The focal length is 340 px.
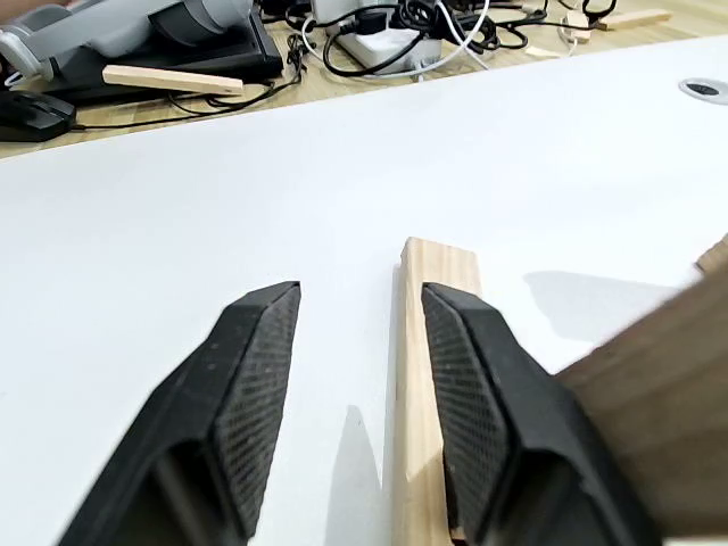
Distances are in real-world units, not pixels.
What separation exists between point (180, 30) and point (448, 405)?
1.707ft

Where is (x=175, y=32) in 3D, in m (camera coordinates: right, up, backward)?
(-0.221, 0.296, -0.409)

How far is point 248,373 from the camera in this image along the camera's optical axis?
65 mm

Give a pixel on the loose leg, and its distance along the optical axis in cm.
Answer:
(438,267), 17.0 cm

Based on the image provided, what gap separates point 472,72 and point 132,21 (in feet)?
1.31

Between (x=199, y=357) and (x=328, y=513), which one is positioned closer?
(x=199, y=357)

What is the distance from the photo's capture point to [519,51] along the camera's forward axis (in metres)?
0.46

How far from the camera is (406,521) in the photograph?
0.11 m

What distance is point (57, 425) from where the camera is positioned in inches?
6.20

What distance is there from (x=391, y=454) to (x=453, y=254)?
0.324 feet

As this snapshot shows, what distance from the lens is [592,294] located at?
18.4 cm

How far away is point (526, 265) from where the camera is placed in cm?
20.0

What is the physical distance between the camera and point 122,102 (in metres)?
0.40

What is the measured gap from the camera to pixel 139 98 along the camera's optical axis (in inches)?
15.91

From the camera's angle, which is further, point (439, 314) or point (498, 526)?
point (439, 314)

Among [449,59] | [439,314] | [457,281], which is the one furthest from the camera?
[449,59]

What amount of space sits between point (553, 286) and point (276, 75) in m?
0.41

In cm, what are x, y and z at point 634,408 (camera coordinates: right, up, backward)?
(4.1, -1.9, -5.2)
